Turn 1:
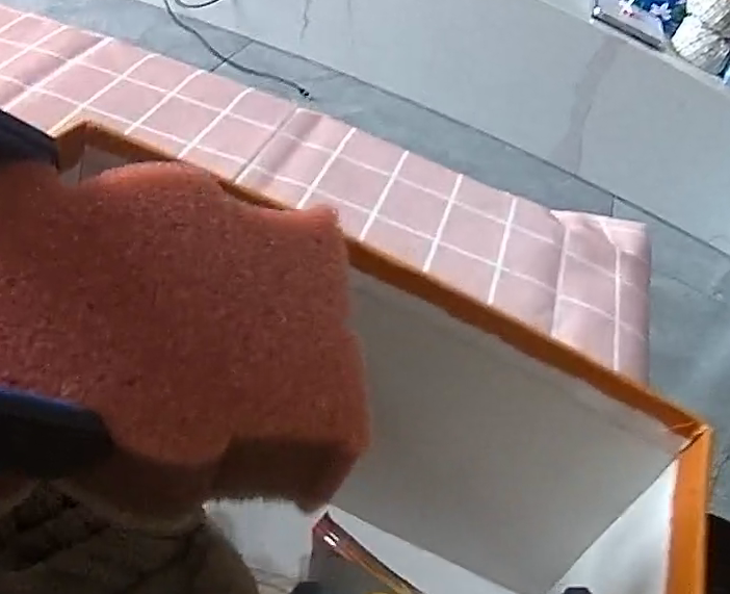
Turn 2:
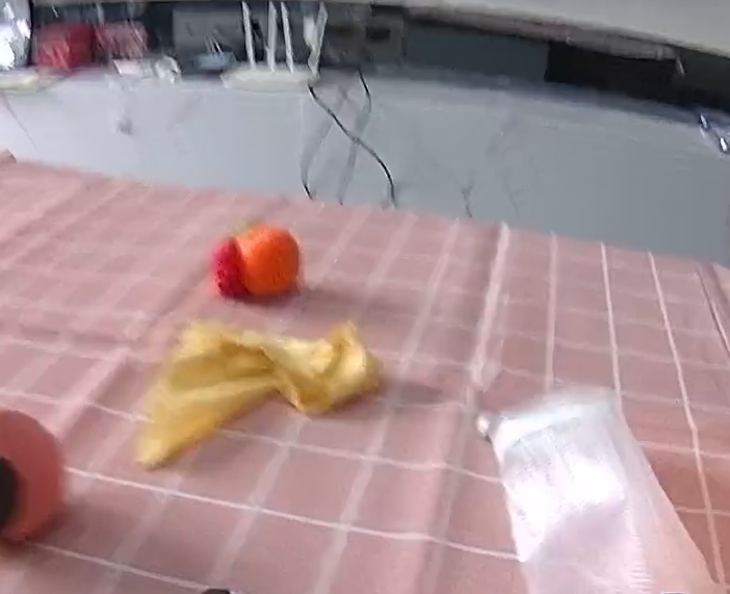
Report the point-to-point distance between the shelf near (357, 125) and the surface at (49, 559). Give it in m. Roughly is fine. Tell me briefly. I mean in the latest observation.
Straight line: 1.4 meters.
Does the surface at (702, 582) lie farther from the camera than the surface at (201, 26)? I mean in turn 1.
no
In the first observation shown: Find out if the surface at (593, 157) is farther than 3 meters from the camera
no
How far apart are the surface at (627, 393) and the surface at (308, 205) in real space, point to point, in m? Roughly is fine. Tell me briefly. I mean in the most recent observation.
About 0.3 meters, straight-line.
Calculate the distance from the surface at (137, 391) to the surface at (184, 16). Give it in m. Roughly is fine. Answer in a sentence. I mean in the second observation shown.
The distance is about 1.7 meters.
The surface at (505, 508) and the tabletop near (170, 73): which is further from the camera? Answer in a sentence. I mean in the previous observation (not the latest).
That's the tabletop near (170, 73).
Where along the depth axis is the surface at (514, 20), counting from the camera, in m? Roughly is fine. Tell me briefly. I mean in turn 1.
Depth: 1.4 meters.
